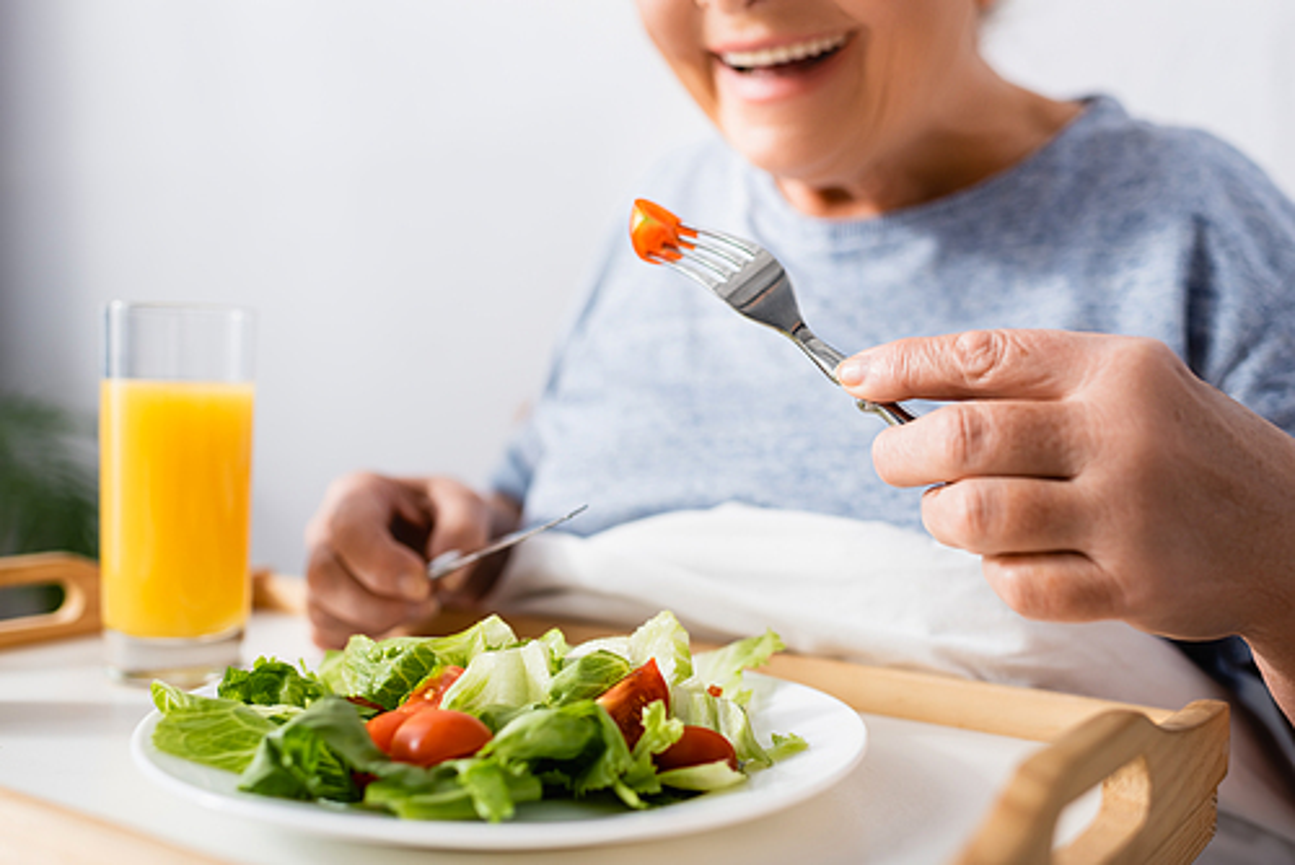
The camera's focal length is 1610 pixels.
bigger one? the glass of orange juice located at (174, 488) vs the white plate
The white plate.
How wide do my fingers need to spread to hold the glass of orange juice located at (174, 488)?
6.7cm.
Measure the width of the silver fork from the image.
2.2cm.
